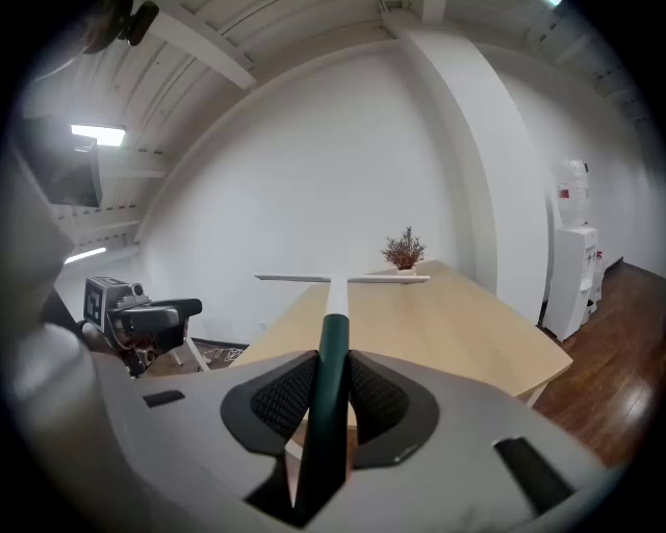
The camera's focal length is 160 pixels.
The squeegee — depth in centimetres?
11.5
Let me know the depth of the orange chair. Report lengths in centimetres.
Orange chair not found.
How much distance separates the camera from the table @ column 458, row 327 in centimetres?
39.0
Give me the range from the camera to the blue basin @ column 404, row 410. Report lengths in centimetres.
Blue basin not visible.
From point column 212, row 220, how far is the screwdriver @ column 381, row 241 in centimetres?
No screwdriver in view.
